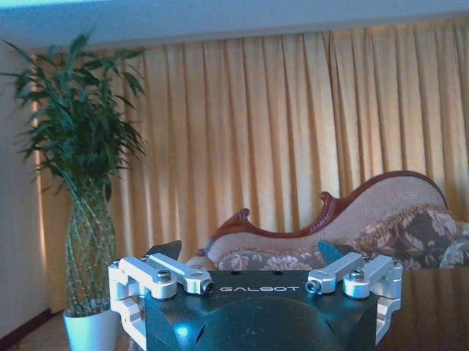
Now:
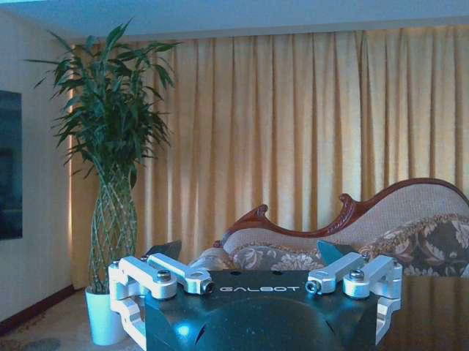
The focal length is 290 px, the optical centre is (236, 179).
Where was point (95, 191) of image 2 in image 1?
[68, 208]
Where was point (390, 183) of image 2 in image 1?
[366, 178]
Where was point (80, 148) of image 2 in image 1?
[48, 163]
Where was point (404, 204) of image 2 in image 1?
[382, 198]
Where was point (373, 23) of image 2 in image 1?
[339, 23]
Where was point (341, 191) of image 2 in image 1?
[320, 189]
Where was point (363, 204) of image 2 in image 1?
[342, 201]
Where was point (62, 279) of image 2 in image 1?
[38, 303]
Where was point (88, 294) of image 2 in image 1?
[67, 318]
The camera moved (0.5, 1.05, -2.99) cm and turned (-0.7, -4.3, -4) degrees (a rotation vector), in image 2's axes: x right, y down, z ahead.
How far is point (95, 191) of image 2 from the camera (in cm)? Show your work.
In image 1: (68, 208)
Lens distortion: small
Corrected for the turn = (68, 208) rotated by (0.7, 4.3, 4) degrees = (95, 193)
Parallax in y = 193 - 191 = 2 px, too small to triangulate
Estimated depth ≈ 261.2 cm
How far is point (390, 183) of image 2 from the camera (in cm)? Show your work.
In image 1: (366, 178)
Lens distortion: small
Corrected for the turn = (366, 178) rotated by (0.7, 4.3, 4) degrees = (393, 185)
Parallax in x = 393 - 390 = 3 px, too small to triangulate
Estimated depth ≈ 244.8 cm
